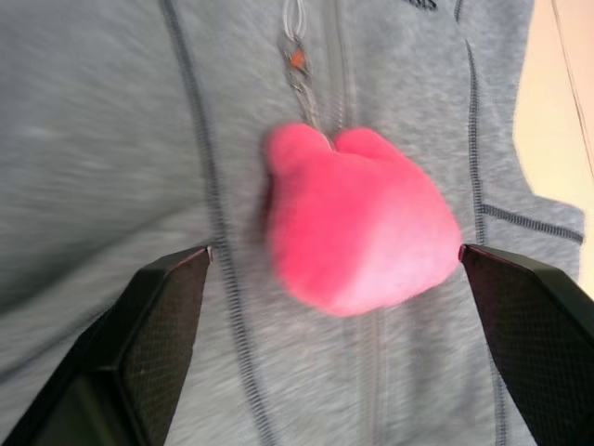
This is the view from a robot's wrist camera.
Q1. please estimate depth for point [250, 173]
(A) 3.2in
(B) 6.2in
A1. B

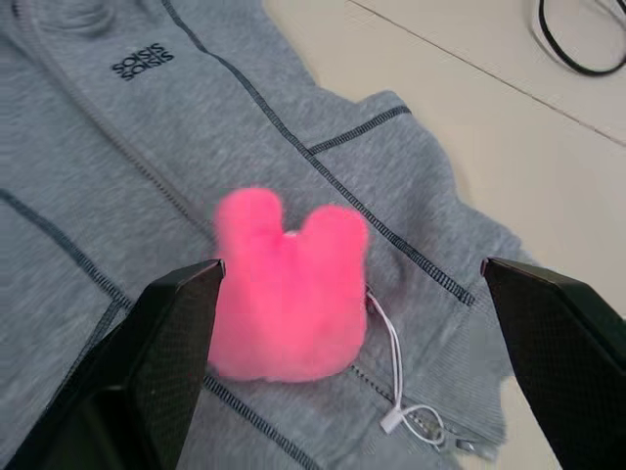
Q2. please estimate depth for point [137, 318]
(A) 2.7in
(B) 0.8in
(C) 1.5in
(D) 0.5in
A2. A

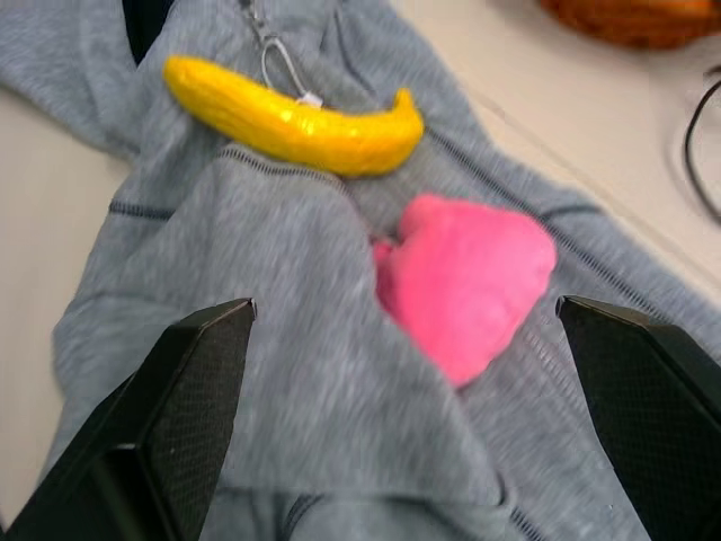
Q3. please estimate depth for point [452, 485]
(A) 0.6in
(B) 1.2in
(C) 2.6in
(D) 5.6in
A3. D

